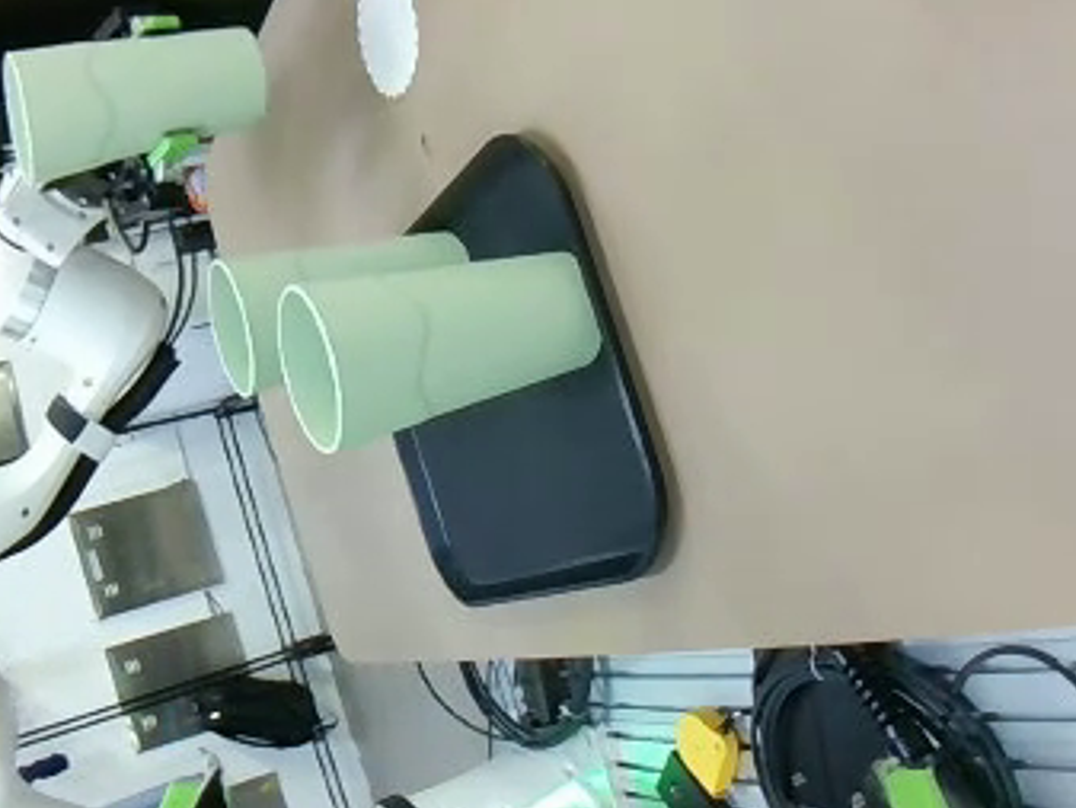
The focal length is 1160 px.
- closer to viewer the cup at <381, 352> vs the black tray: the cup
- breadth of the cup at <381, 352>: 0.069 m
- max dimension of the cup at <381, 352>: 0.165 m
- range the black tray at <538, 483> to the cup at <381, 352>: 0.210 m
